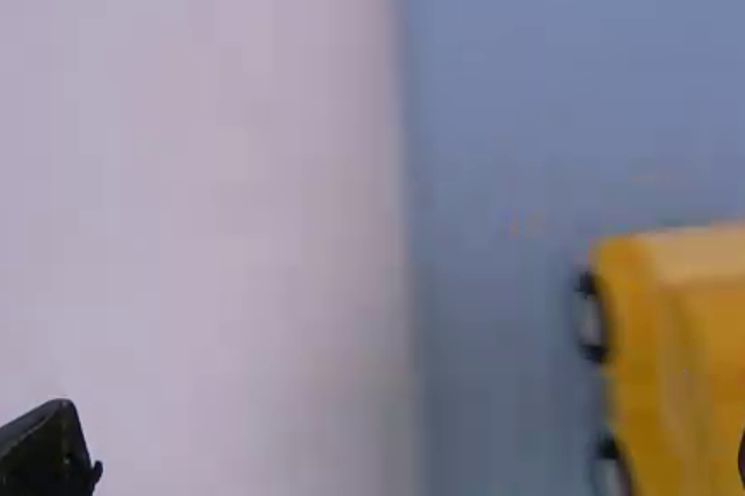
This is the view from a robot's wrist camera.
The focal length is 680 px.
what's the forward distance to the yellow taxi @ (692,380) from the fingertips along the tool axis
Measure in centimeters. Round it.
6 cm.
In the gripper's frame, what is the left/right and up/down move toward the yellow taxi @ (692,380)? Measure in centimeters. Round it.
You'd move 7 cm right and 4 cm down.
